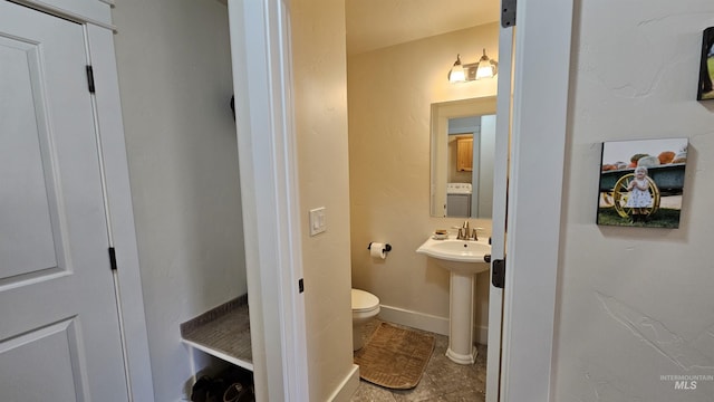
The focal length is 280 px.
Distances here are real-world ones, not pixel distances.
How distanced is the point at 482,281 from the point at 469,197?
0.65m

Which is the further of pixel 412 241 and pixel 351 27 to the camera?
pixel 412 241

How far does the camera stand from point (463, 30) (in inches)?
78.2

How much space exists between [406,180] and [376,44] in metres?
1.11

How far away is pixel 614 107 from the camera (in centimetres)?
58

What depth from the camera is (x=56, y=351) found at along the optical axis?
1099mm

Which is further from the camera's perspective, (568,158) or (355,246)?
(355,246)

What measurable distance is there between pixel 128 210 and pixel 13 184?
353mm

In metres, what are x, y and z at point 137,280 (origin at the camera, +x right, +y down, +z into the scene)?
(-1.05, 0.38, 1.32)

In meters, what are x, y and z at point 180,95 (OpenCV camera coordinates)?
(-0.95, -0.56, 1.48)

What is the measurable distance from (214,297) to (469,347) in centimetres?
176

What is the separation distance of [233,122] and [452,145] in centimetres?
157

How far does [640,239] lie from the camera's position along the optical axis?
590 millimetres

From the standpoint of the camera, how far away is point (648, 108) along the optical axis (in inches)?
22.1

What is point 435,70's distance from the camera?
2.11m

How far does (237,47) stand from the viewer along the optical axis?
103 centimetres

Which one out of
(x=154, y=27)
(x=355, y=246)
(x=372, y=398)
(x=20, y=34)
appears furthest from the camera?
(x=355, y=246)

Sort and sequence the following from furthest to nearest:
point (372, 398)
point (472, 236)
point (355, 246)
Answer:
point (355, 246) > point (472, 236) > point (372, 398)

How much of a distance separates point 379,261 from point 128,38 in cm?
219

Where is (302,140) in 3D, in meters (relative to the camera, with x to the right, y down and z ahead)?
(-0.23, -0.26, 1.16)

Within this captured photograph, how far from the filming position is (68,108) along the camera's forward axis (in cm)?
110

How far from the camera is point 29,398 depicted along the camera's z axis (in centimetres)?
104

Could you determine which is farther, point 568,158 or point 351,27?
point 351,27
